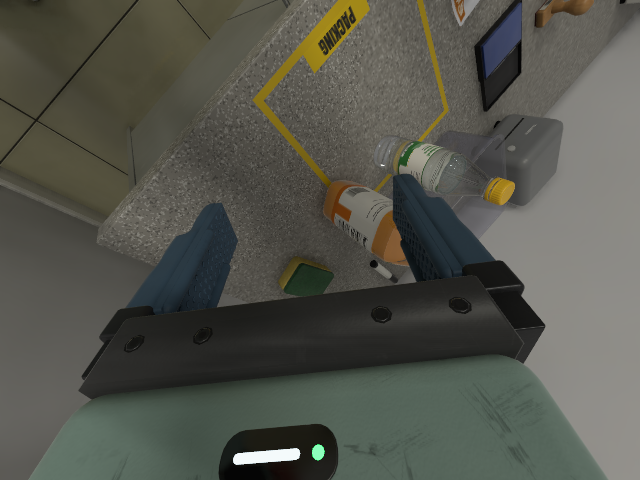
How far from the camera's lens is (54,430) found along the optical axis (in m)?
0.433

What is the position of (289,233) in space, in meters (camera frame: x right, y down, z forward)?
(-0.052, -0.011, 0.451)

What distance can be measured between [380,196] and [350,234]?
74mm

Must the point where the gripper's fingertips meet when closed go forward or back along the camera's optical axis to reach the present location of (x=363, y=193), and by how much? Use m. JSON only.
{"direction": "forward", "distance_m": 0.246}

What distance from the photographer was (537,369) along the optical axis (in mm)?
508

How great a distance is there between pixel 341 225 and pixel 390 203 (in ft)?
0.280

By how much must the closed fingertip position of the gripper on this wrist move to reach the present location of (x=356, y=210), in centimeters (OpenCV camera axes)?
(6.0, -2.7, 23.6)

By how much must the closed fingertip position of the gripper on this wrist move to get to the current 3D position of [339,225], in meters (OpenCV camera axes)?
(0.038, -0.006, 0.275)

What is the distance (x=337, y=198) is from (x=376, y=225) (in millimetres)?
94

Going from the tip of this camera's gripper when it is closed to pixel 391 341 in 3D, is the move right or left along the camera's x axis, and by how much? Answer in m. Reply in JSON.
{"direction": "right", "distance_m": 0.021}

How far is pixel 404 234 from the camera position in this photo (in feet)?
0.439

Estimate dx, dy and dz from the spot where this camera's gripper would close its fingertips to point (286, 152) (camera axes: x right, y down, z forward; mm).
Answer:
(-42, -109, 225)

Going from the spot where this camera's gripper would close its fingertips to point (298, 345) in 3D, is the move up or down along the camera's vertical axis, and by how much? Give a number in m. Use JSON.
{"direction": "down", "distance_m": 0.040}

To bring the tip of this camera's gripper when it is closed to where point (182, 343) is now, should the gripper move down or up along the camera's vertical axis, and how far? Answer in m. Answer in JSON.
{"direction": "down", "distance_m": 0.042}

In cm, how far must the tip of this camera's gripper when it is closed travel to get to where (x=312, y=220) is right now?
31.3

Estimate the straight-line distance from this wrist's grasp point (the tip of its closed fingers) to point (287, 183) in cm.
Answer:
26.3

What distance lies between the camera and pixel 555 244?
58.4 cm

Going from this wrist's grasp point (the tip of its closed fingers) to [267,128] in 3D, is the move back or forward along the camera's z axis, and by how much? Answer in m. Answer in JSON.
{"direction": "forward", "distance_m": 0.194}

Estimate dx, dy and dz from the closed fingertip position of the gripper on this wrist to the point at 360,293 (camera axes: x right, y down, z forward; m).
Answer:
(0.016, 0.031, -0.086)

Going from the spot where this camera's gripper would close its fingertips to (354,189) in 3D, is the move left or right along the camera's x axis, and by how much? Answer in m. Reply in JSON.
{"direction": "right", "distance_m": 0.060}
